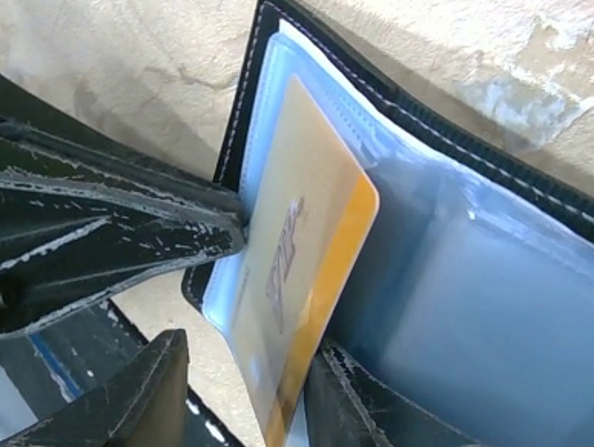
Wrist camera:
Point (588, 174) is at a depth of 4.6 inches.
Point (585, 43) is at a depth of 4.5 inches.
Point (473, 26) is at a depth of 5.0 inches.
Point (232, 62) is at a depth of 6.8 inches.
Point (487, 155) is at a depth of 4.7 inches.
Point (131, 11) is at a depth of 7.8 inches.
